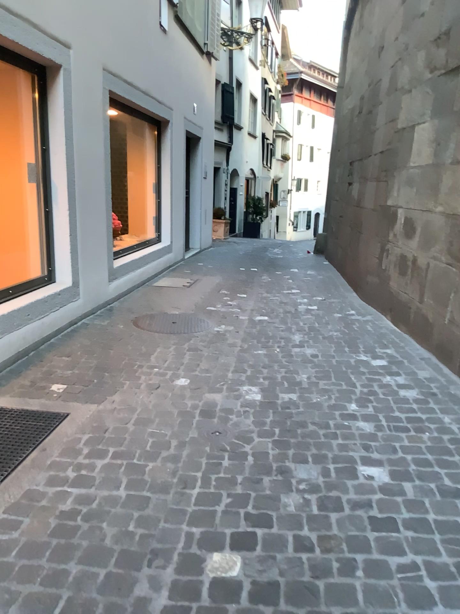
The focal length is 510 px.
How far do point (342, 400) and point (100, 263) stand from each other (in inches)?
112

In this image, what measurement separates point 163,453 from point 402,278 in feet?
9.38

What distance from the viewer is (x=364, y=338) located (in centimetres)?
409

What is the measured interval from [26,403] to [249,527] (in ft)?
5.22

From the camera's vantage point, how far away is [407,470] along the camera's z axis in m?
2.21

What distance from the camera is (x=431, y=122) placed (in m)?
3.90

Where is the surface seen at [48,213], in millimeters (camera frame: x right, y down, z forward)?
(-1466, -701, 4121)

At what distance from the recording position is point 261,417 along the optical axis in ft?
8.93

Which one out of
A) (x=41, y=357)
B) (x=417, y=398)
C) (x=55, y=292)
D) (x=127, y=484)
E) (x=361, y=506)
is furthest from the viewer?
(x=55, y=292)

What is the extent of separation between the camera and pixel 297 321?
15.1ft

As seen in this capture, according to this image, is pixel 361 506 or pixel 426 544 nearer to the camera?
pixel 426 544

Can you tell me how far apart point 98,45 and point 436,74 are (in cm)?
286

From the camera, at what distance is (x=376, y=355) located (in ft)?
12.1

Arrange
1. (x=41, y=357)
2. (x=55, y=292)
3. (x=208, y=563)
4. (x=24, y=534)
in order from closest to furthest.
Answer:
(x=208, y=563), (x=24, y=534), (x=41, y=357), (x=55, y=292)

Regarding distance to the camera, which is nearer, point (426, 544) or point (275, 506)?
point (426, 544)

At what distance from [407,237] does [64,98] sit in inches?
118

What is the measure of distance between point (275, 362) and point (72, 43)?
299 centimetres

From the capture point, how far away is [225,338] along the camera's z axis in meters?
4.13

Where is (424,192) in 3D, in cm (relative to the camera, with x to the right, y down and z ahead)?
(153, -85, 400)

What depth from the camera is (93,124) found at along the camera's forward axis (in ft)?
15.0

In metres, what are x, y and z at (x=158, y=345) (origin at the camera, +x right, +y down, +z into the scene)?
(-0.54, 0.35, 3.91)

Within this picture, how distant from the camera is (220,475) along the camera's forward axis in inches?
85.7

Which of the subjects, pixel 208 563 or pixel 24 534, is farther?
pixel 24 534
